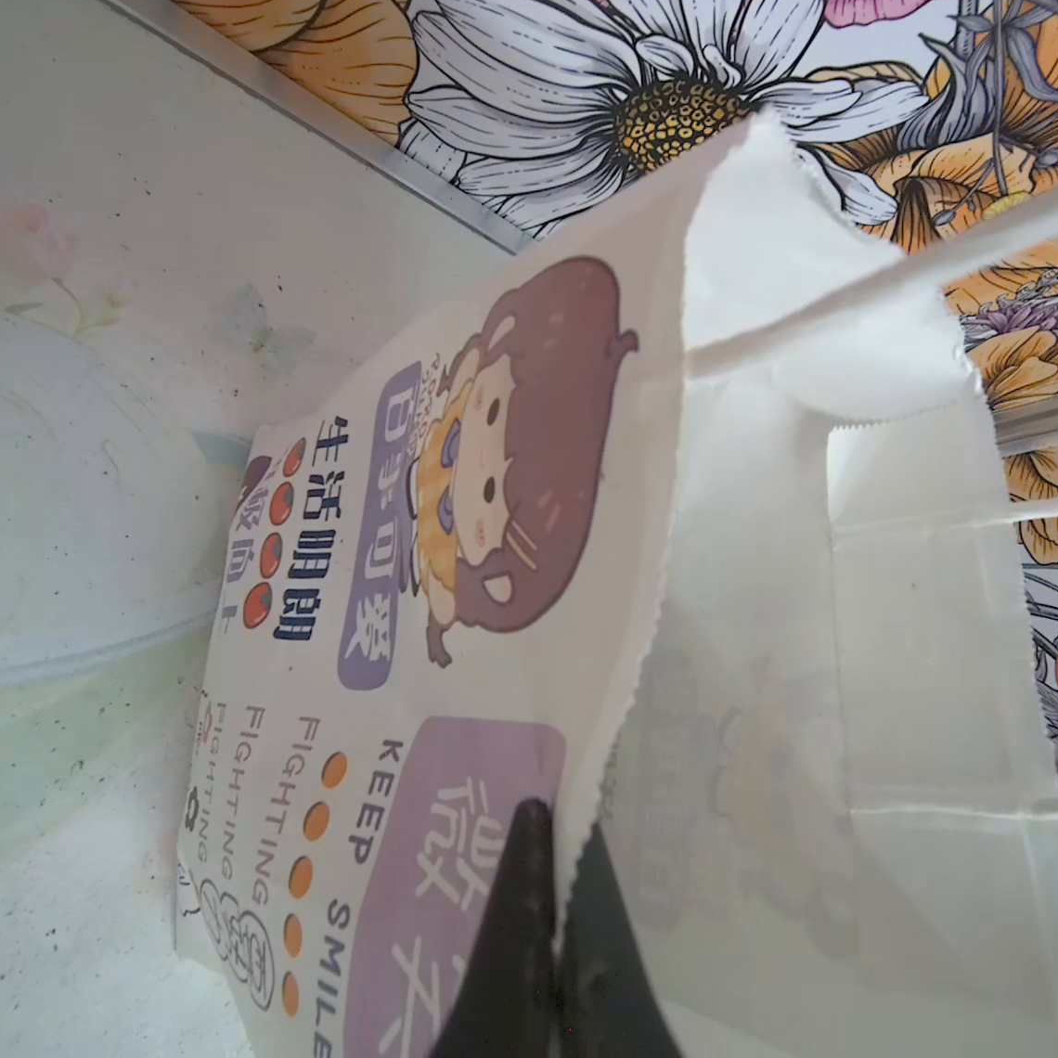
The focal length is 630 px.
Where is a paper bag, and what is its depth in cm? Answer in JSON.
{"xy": [532, 518], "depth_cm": 11.2}
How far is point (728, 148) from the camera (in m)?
0.11
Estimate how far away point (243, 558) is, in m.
0.25
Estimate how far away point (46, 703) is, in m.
0.23
